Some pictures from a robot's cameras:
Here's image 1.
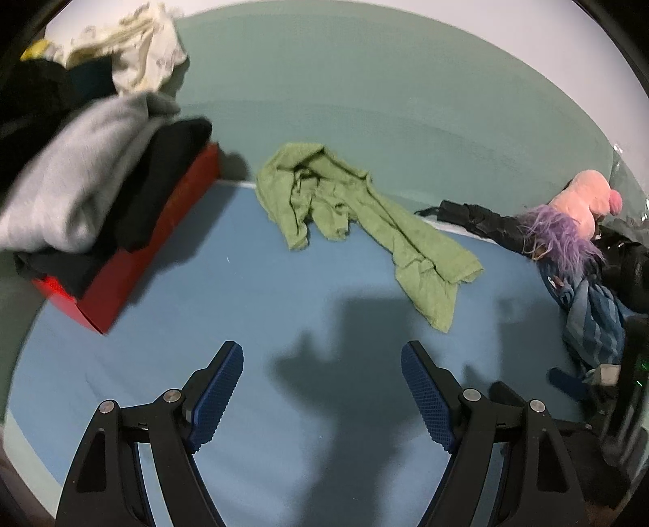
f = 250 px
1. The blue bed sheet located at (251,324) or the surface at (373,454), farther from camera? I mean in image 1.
The blue bed sheet located at (251,324).
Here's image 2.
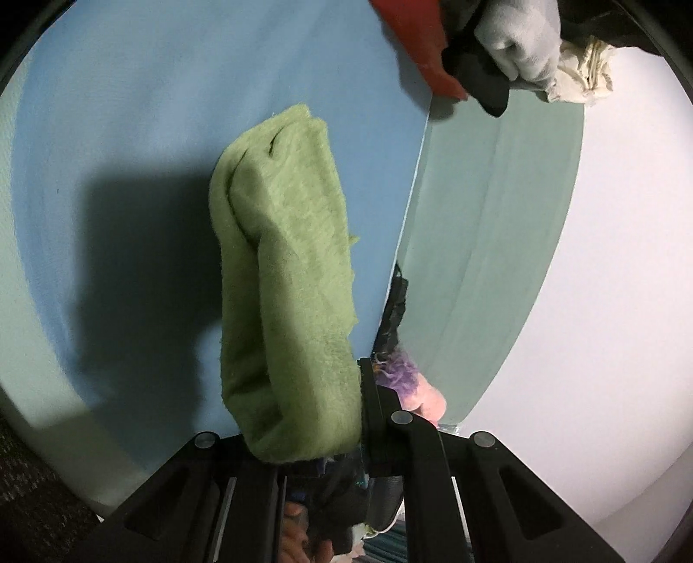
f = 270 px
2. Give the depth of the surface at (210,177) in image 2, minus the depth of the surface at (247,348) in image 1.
-15.0 centimetres.
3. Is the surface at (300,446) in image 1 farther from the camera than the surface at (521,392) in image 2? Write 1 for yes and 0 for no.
0
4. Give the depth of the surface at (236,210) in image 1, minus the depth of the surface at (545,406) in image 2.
-25.4 centimetres.
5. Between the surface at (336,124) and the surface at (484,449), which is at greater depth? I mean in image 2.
The surface at (336,124).
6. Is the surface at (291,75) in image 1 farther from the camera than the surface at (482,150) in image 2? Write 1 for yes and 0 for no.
0
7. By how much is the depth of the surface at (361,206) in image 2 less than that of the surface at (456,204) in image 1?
9.0 centimetres.
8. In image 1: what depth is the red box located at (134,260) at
26.8 centimetres.
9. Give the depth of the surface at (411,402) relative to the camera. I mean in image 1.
23.7 centimetres.
